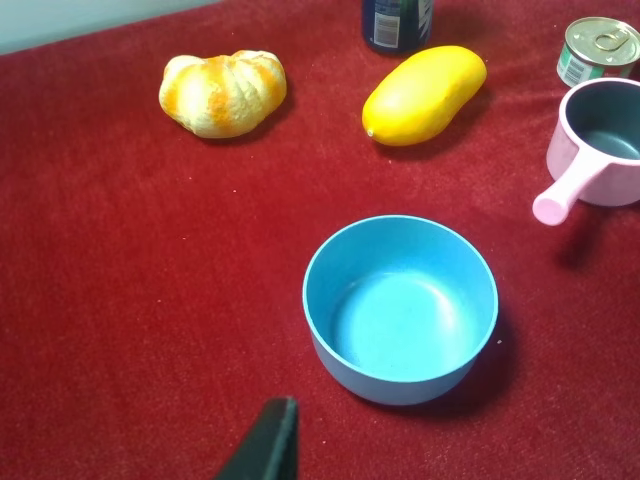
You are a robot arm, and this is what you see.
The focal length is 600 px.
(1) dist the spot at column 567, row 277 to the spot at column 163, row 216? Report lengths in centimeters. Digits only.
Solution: 29.1
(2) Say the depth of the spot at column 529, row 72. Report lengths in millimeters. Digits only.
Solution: 540
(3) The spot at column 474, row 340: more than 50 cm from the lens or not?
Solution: No
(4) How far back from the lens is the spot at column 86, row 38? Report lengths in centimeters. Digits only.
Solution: 58.7
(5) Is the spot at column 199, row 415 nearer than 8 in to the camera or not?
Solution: No
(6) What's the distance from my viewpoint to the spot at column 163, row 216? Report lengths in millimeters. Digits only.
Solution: 454
